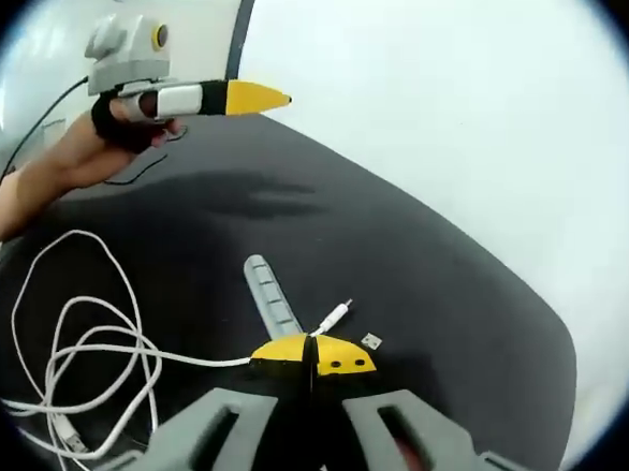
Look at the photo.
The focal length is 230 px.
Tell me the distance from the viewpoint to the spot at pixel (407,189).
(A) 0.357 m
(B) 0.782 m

(A)

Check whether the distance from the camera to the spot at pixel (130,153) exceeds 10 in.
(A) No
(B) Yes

(A)

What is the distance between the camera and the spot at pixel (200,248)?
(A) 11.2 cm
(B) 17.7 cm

(B)

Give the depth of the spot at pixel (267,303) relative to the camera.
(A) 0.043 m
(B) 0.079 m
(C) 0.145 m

(C)

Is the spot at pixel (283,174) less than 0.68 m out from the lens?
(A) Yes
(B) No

(A)

